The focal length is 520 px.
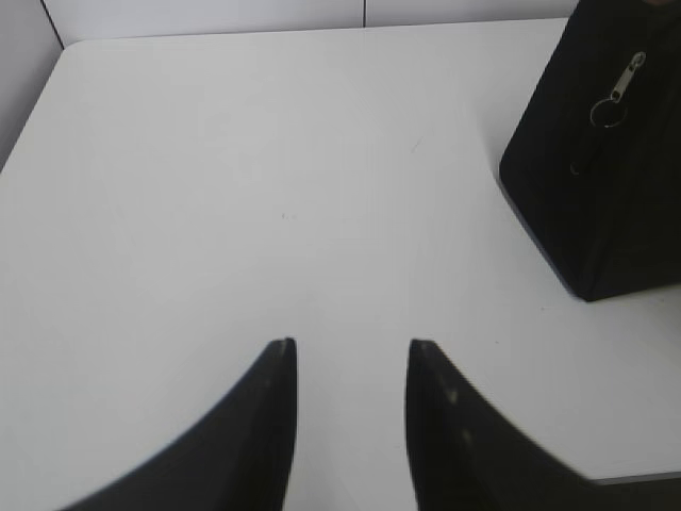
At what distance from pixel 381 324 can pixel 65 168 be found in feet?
1.116

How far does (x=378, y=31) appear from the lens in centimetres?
68.2

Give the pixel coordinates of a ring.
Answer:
(609, 113)

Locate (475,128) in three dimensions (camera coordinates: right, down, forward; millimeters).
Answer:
(136, -117, 542)

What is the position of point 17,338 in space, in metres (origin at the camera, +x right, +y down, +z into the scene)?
(-0.233, 0.069, 0.377)

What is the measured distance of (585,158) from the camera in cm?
36.0

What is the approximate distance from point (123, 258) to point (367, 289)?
0.655 ft

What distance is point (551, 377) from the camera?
0.356 metres

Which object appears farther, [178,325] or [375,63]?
[375,63]

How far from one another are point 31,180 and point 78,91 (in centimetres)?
15.2

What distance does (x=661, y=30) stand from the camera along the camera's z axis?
0.936 feet

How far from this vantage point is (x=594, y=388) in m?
0.351

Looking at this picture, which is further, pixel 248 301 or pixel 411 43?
pixel 411 43

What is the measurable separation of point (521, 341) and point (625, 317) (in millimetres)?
83

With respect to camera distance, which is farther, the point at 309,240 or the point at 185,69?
the point at 185,69

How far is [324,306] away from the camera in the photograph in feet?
1.295

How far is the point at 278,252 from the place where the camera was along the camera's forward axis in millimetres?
430

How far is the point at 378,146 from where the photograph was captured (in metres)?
0.522
